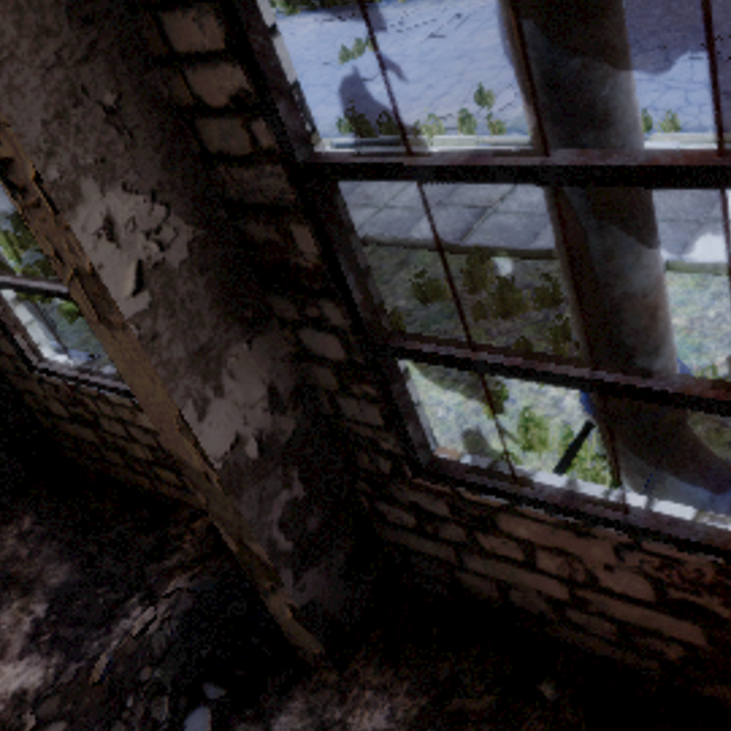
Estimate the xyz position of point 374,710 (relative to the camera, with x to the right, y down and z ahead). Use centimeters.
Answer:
(9, 229, 574)

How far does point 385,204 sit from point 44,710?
8.68 m

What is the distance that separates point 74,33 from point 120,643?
4.79 meters

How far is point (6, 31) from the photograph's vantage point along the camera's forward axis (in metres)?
3.82

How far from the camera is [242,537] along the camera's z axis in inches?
214

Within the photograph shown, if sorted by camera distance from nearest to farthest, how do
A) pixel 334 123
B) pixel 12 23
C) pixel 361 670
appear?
pixel 12 23
pixel 361 670
pixel 334 123

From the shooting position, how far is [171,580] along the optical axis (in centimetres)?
745

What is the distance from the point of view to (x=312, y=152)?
4.24 meters

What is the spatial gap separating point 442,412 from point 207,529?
100 inches

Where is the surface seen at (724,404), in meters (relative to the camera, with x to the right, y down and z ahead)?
(1.51, 0.16, 3.49)

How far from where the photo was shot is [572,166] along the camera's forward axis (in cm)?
323

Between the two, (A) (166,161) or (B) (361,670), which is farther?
(B) (361,670)

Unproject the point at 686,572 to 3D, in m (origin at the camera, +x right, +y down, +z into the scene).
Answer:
(1.67, 1.07, 4.30)

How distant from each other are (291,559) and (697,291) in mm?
5608

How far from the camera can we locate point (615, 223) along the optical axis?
4.55 metres

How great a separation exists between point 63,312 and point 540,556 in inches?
400

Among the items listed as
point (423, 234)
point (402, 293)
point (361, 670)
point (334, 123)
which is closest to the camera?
point (361, 670)

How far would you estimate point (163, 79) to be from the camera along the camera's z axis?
4.38m

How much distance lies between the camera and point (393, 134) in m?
15.4

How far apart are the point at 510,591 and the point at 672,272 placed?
17.0ft

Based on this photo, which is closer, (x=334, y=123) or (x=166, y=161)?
(x=166, y=161)

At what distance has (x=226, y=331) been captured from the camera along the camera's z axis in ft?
16.1

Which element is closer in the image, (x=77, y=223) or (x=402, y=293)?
(x=77, y=223)
